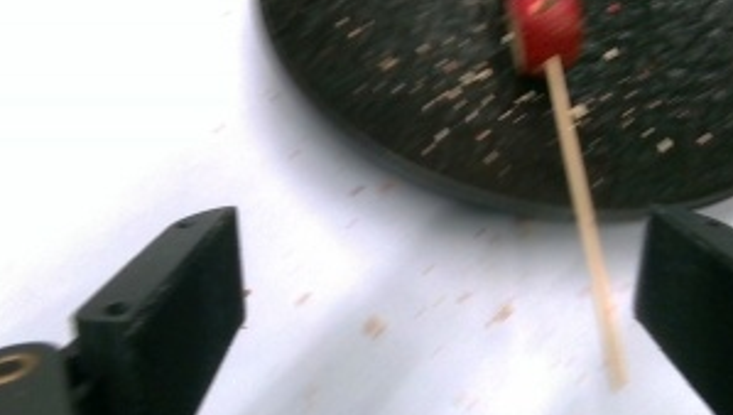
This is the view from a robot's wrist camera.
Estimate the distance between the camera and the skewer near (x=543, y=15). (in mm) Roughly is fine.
177 mm.
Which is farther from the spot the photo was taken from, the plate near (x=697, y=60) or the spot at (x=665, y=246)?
The plate near (x=697, y=60).
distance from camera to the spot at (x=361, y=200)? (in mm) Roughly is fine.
173 mm.
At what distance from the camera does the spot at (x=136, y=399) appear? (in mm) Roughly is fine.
67 mm.
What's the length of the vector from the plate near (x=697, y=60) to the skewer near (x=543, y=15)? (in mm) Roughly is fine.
64 mm.
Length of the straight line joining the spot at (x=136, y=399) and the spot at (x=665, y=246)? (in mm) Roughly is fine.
84 mm.
